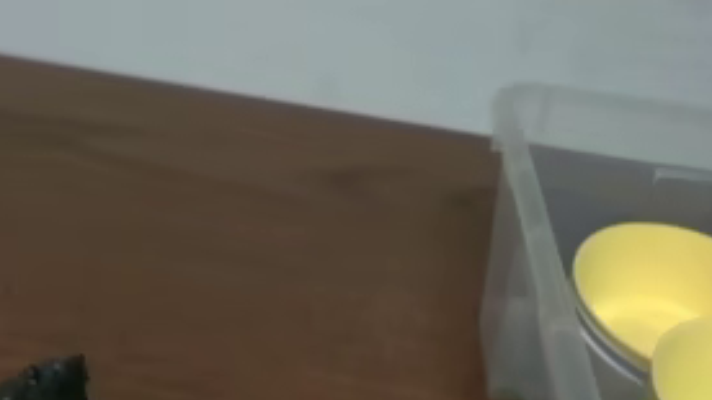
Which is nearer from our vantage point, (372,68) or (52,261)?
(52,261)

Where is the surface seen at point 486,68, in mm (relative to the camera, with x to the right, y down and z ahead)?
(99, -99, 622)

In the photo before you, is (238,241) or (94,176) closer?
(238,241)

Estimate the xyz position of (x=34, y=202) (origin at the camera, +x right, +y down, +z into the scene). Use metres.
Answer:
(-0.184, -0.001, 0.523)

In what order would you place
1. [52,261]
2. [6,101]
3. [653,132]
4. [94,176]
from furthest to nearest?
[6,101] > [94,176] > [52,261] > [653,132]

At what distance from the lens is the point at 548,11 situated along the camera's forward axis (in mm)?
591

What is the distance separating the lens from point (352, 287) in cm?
48.9

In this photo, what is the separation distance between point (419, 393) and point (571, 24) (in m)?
0.306

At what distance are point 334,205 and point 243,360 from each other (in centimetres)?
14.8

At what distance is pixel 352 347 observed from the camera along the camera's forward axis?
0.449 metres

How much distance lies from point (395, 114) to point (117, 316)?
28.0 centimetres

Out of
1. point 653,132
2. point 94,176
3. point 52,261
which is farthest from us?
point 94,176

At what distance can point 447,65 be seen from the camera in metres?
0.626

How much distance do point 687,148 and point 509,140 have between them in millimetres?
122

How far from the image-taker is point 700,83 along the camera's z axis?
23.73 inches

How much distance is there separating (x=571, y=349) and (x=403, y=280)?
239mm

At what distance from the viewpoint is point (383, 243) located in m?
0.528

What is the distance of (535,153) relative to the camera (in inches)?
17.00

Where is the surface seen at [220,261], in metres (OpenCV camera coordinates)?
(-0.074, 0.033, 0.495)

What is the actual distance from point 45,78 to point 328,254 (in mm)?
285

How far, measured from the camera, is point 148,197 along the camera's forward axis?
1.776 ft

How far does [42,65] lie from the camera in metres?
0.671

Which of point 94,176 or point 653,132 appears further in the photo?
point 94,176
